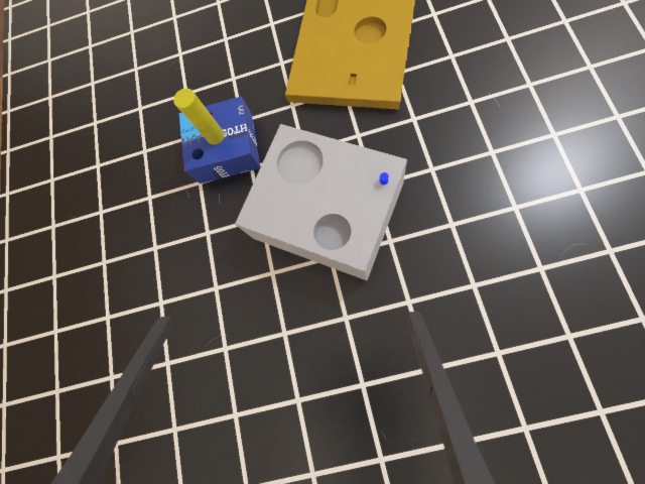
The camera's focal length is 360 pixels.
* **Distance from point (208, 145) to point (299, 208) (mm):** 120
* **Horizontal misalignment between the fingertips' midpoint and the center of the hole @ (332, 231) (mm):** 72
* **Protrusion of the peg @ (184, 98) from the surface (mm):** 57
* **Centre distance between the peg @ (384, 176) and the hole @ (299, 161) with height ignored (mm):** 73
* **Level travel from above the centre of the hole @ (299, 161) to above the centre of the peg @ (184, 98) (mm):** 96
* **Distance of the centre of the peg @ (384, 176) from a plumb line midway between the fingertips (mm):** 121
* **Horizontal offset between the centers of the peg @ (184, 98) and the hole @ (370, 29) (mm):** 191
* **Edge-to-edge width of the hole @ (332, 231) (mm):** 30
